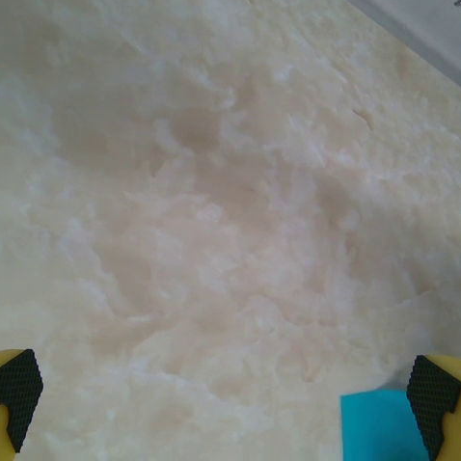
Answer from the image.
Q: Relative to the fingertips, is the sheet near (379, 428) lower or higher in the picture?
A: lower
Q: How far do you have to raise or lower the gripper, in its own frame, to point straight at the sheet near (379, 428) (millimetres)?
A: 209 millimetres down
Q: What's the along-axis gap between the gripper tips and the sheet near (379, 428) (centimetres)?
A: ~13.9 centimetres
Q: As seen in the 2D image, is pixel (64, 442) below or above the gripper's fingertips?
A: below
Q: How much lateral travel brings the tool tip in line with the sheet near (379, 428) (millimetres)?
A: 129 millimetres right
